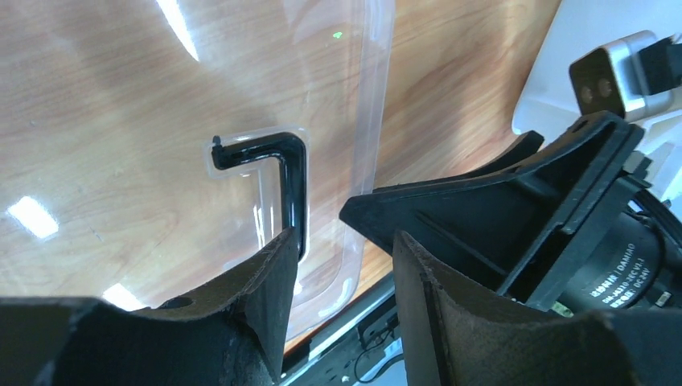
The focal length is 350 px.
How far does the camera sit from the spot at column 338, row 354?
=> 0.33 m
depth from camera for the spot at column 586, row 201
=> 0.14 m
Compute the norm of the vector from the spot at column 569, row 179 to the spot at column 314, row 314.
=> 0.20 m
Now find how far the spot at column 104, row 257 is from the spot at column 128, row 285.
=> 0.02 m
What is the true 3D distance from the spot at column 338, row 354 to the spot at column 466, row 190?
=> 0.24 m
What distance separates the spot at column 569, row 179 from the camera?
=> 0.14 m
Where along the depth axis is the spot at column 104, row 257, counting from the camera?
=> 0.15 m
